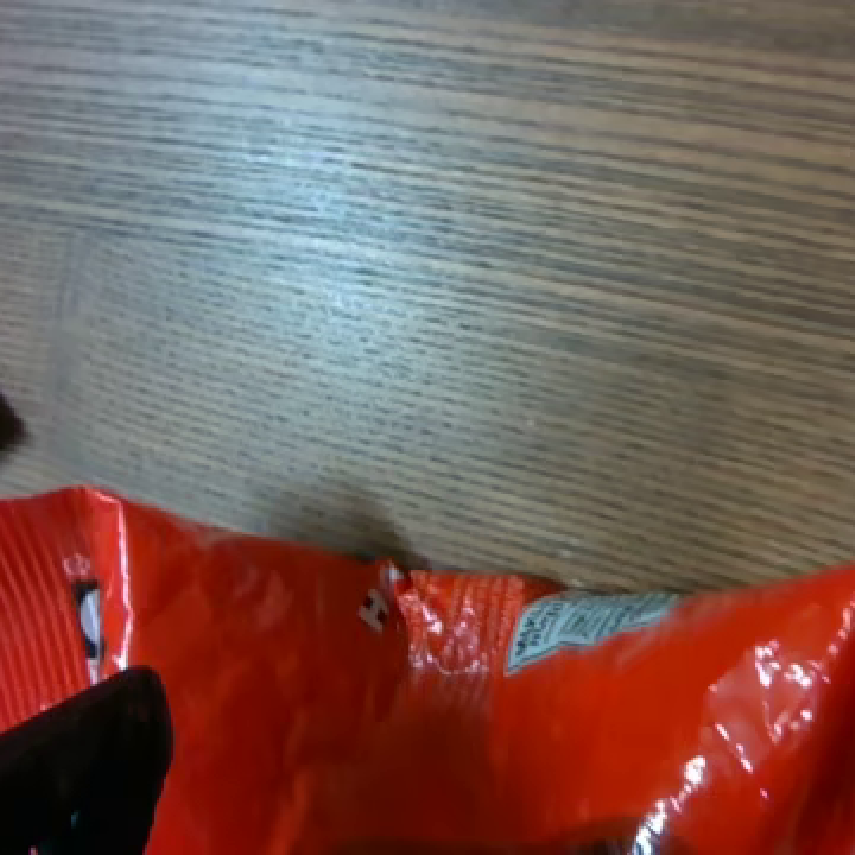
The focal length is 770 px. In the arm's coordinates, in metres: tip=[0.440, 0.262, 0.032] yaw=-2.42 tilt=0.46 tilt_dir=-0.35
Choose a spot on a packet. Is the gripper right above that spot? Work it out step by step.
Packet: pixel (421, 711)
Spot straight below the gripper: (556, 678)
Gap right in the picture ≈ -0.024 m
Gap up in the picture ≈ -0.011 m
Picture right, in the arm's axes = (cos(yaw), sin(yaw)) = (cos(-2.42), sin(-2.42)) = (-0.751, -0.661)
Picture up, in the arm's axes = (-sin(yaw), cos(yaw)) = (0.661, -0.751)
Move = gap right · picture right + gap up · picture up = -0.024 · (-0.751, -0.661) + (-0.011) · (0.661, -0.751) = (0.011, 0.024) m
Goal = tip + move = (0.440, 0.262) + (0.011, 0.024) = (0.451, 0.286) m
Length of the move = √(0.011² + 0.024²) = 0.026 m
Lined up (within 0.02 m)? 0.026 ≥ 0.02, so no
